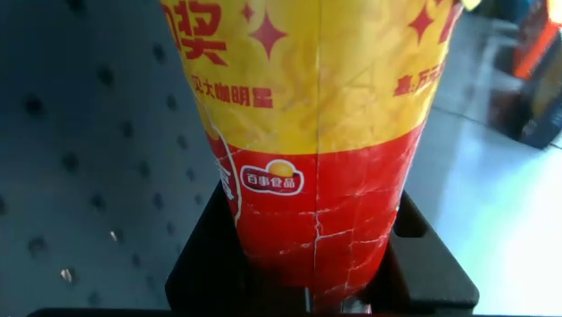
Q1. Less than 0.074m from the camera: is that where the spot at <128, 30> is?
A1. no

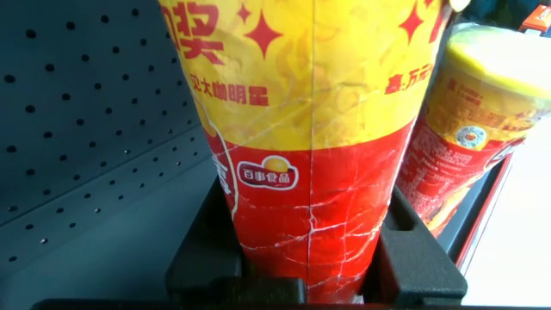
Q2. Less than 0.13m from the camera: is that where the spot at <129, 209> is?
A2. no

